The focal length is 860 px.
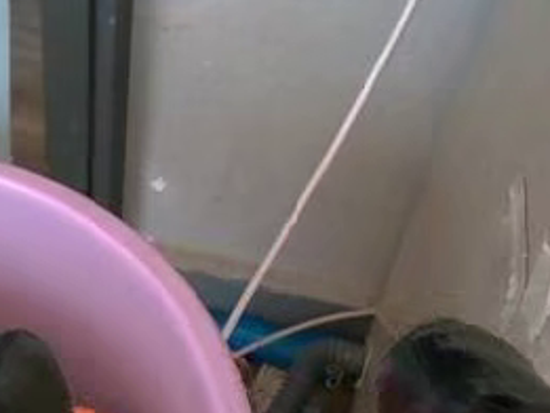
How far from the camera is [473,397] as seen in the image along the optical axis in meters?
0.08

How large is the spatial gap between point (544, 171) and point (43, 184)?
0.692 ft

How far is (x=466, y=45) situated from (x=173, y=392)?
587 millimetres

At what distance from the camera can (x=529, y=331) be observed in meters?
0.34

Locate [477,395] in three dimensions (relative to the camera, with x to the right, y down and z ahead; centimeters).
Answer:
(1.9, 1.8, 8.3)

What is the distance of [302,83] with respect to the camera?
0.89 m

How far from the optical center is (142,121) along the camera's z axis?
93.6 cm

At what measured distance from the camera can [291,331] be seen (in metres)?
1.01

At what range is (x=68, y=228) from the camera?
0.36 meters

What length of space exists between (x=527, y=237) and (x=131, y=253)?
0.542ft

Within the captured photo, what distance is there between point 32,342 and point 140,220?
91.9cm

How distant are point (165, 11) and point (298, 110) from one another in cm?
16.6

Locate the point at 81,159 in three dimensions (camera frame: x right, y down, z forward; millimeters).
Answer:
(-211, -51, 924)

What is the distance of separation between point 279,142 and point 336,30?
135mm

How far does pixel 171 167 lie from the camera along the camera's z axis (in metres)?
0.96

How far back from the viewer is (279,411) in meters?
0.93

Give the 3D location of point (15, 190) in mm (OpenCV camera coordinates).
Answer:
(-112, -7, 363)

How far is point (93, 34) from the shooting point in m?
0.85
